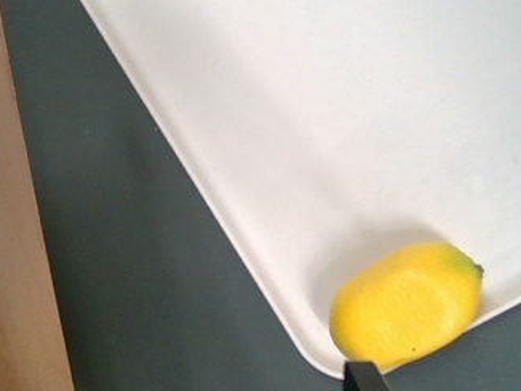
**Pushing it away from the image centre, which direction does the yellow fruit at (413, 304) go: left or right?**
right

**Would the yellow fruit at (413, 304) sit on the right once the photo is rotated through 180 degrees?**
no

